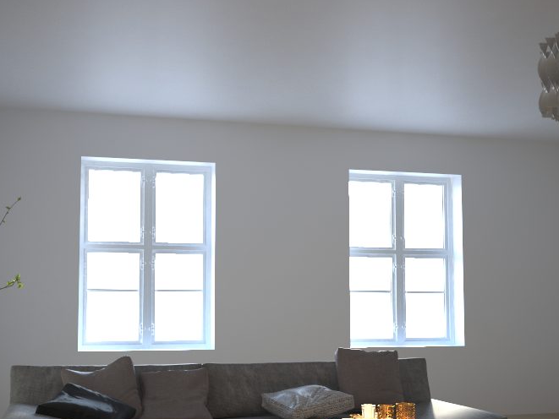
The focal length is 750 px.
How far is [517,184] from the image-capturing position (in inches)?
306

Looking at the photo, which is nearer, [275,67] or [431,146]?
[275,67]

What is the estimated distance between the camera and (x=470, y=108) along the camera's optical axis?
6.58 metres

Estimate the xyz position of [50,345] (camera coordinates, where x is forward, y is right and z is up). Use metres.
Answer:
(6.33, -1.96, -1.17)

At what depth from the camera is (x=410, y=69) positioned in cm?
551

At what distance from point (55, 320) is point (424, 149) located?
3.88m

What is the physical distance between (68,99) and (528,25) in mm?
3611

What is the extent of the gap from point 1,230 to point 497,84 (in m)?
4.24

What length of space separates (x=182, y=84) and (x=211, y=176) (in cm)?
140

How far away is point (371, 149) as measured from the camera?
7380 millimetres

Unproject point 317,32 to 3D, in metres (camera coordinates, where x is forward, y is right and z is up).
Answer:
(4.77, 0.24, 1.10)

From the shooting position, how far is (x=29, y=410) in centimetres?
363

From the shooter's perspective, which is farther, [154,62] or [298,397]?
[154,62]

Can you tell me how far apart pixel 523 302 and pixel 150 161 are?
157 inches

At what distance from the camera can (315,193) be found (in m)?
7.17

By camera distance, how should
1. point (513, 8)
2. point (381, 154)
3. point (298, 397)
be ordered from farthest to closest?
point (381, 154) → point (513, 8) → point (298, 397)

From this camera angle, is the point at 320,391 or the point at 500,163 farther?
the point at 500,163

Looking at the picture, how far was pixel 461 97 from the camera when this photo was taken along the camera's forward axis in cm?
624

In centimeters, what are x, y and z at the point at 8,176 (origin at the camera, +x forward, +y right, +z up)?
(642, -233, 29)

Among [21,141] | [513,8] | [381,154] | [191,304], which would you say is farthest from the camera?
[381,154]

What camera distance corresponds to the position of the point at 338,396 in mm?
4142

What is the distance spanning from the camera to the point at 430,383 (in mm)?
7239

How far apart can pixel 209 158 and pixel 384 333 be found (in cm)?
246
